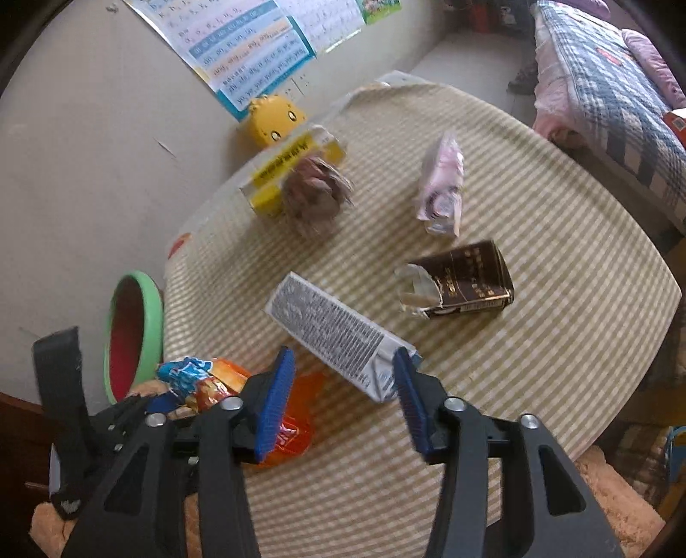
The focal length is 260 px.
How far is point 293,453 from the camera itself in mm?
171

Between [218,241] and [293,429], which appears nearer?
[293,429]

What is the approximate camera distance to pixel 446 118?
24.5cm

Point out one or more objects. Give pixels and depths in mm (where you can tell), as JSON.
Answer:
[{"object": "bed", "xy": [609, 86]}, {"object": "yellow chick toy", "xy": [275, 120], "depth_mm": 598}, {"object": "pink wrapper", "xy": [442, 193], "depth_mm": 194}, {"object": "grey printed carton", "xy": [330, 331], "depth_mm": 155}, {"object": "torn brown pack", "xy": [467, 279], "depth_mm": 164}]

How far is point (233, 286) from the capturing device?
27.4cm

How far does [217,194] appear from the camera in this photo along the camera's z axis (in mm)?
374

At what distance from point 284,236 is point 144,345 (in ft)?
0.81

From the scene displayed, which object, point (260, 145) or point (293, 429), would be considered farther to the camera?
point (260, 145)

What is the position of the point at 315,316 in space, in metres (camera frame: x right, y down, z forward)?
(-0.018, 0.017, 0.162)

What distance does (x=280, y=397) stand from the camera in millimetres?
94

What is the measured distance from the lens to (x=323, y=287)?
0.23m

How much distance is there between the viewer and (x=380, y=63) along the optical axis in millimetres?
852

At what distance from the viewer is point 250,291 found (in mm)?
262

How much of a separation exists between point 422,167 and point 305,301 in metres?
0.16

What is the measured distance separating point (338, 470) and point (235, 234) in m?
0.28

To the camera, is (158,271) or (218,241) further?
(158,271)

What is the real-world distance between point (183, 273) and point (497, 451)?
15.31 inches

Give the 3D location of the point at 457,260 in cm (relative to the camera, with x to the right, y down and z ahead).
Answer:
(7.7, -2.0, 16.8)
